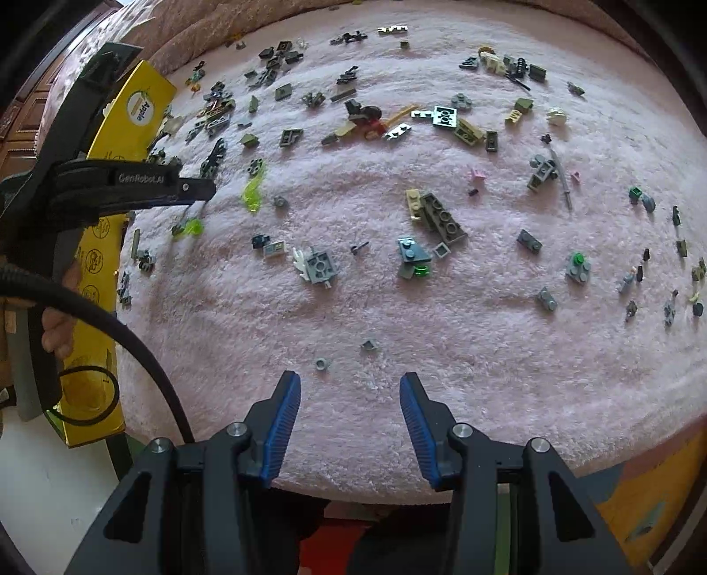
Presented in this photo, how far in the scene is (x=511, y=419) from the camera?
128mm

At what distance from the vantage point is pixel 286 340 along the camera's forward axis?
0.162 m

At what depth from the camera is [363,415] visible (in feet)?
0.490

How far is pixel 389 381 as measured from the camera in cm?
14.7

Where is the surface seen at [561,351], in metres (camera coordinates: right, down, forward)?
(0.124, 0.029, 0.122)

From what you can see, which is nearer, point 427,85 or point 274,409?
point 274,409

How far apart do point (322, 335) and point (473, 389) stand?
0.093 m

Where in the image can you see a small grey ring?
[322, 364]

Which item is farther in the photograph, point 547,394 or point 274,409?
point 547,394

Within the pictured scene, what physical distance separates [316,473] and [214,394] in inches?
3.63

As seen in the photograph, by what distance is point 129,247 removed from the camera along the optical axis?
0.214 metres

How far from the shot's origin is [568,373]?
0.393ft

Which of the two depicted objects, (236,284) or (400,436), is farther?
(236,284)

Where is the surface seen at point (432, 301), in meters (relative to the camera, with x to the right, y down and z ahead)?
(0.044, 0.000, 0.143)

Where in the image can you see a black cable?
(111, 327)

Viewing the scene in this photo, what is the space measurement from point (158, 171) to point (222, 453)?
0.469 ft

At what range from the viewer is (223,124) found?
19.7 centimetres

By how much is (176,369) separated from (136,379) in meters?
0.074

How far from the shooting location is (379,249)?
0.151 metres
